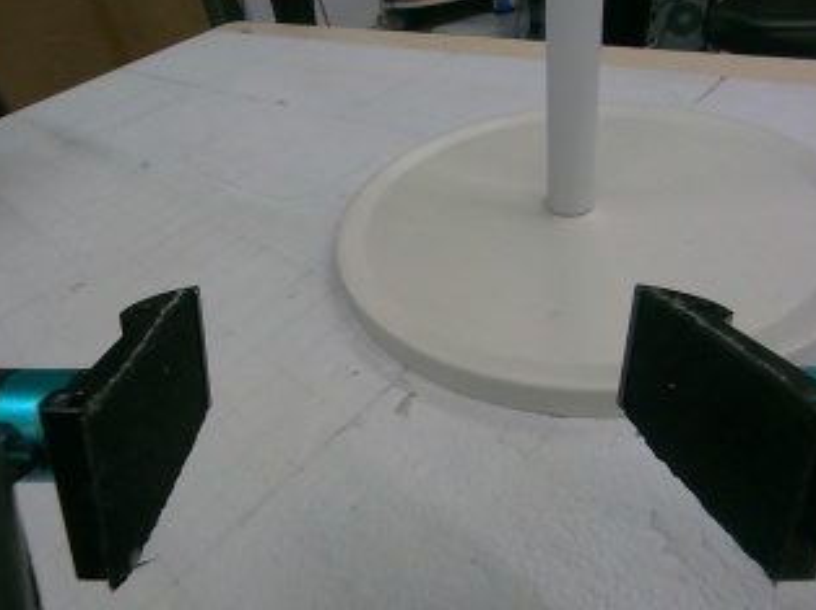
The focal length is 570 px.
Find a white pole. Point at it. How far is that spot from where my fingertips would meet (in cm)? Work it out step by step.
Where the fingertips would meet: at (399, 330), depth ≈ 11.2 cm
White pole: at (575, 188), depth ≈ 22.9 cm
Forward = object depth - fingertip depth = 22.9 - 11.2 = 11.7 cm
Right of the fingertips ≈ 8.1 cm
Down from the fingertips ≈ -5.1 cm
Straight-line distance = √(forward² + right² + down²) = √(11.7² + 8.1² + (-5.1)²) = 15.1 cm
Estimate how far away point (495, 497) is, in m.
0.160
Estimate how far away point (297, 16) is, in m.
1.325
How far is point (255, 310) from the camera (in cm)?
25.0
